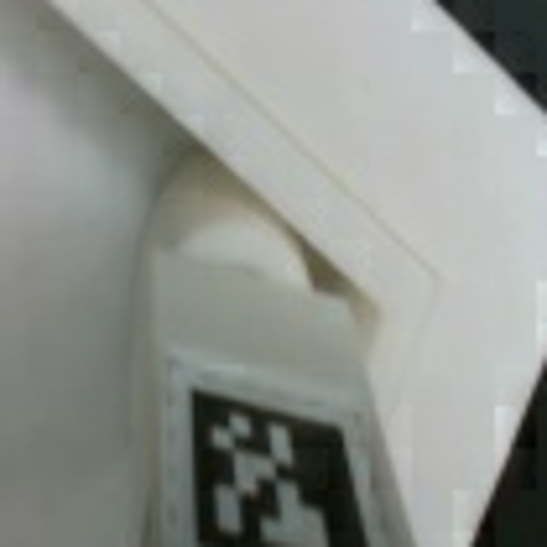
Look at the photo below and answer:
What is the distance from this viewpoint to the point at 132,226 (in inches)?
6.16

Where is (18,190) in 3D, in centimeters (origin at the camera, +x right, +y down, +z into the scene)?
(-4.8, -0.9, 15.3)

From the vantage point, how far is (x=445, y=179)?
0.436 feet

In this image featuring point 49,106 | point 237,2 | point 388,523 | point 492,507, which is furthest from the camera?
point 492,507

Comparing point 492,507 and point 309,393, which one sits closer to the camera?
point 309,393

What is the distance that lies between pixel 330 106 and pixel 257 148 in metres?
0.01

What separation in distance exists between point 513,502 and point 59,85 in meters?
0.11

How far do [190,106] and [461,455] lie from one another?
0.187 ft

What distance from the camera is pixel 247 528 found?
87mm

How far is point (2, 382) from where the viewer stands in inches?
6.29

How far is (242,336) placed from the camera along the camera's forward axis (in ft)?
0.37

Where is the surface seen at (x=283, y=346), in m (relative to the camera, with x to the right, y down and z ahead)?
(0.001, 0.006, 0.113)

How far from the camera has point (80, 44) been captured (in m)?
0.15

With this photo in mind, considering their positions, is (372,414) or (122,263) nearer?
(372,414)

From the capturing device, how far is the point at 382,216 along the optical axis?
0.13 m

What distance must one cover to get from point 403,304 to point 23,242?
2.83 inches

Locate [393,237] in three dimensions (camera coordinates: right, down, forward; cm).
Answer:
(1.9, -0.3, 13.3)

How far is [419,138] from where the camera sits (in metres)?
0.13

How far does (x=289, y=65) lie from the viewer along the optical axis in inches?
4.96

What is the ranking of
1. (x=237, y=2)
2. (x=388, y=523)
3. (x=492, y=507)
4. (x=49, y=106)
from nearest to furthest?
(x=388, y=523)
(x=237, y=2)
(x=49, y=106)
(x=492, y=507)
